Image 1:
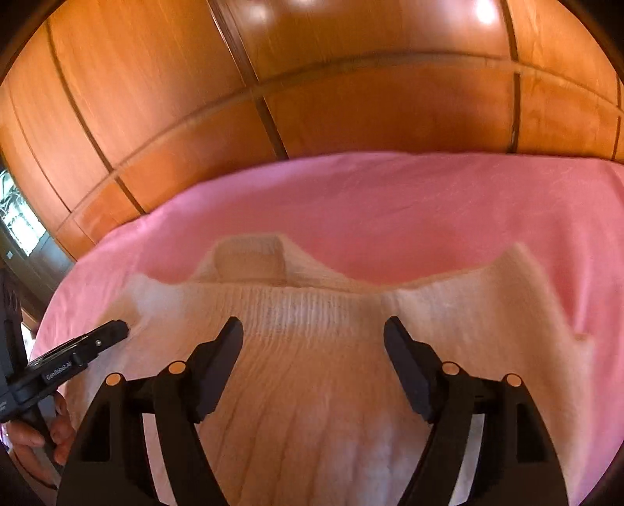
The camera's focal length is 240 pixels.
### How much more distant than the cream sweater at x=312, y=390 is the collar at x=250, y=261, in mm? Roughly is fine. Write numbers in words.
Eighty millimetres

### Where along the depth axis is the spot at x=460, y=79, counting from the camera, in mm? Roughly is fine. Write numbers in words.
Two hundred thirty-two millimetres

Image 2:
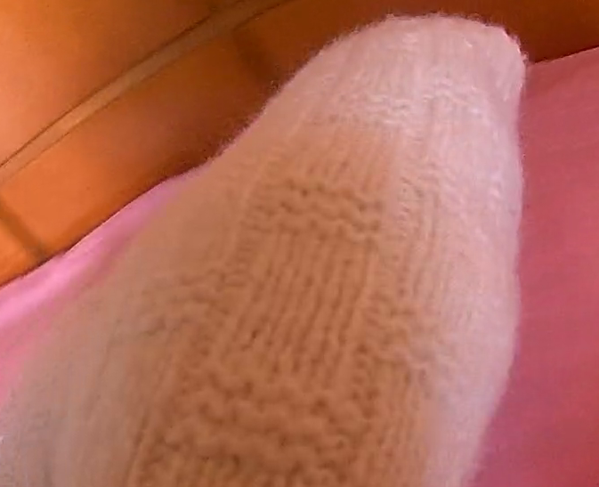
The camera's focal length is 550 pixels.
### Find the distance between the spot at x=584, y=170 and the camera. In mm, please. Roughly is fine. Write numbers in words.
Two hundred forty-seven millimetres

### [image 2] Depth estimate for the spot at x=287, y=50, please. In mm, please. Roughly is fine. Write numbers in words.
Four hundred ninety-nine millimetres

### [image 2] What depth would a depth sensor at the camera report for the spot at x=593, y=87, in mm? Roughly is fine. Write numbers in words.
Three hundred nine millimetres

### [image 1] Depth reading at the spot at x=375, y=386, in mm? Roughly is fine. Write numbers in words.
One hundred ten millimetres

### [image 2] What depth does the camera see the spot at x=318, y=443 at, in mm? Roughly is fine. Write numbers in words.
Seventy-two millimetres

